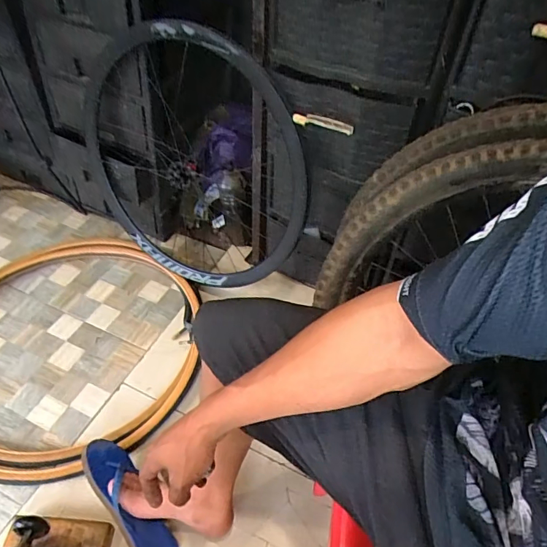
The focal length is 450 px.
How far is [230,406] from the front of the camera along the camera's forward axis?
0.459m

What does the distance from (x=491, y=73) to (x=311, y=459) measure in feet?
2.168

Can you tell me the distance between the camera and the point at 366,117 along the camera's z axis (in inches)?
32.94

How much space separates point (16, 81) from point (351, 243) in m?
0.942

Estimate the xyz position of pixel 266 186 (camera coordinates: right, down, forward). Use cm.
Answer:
(-1.7, -20.6, 105.7)

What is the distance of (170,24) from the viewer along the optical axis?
0.888m

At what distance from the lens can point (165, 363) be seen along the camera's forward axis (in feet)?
3.600

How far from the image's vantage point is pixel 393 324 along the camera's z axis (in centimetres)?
35.9

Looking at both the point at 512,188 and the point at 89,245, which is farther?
the point at 89,245

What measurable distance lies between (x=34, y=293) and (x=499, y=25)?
3.956 feet

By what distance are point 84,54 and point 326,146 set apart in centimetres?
65.0

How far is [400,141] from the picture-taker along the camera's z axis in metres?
0.851

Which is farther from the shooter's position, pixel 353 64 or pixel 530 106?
pixel 353 64

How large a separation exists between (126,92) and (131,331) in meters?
0.588

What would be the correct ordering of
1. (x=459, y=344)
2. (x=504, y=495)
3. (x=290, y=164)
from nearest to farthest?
(x=459, y=344), (x=504, y=495), (x=290, y=164)

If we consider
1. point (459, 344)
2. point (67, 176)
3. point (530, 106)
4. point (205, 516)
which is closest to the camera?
point (459, 344)

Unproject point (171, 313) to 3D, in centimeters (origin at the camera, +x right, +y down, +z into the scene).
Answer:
(-27.2, 10.5, 119.7)

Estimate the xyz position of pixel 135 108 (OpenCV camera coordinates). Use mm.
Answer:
(-333, -399, 1085)

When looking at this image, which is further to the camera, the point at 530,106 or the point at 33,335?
the point at 33,335

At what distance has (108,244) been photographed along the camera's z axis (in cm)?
134.8

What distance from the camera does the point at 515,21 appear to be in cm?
66.9

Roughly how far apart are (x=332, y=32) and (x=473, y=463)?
2.354ft

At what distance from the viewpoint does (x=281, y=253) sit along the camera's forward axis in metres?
1.091
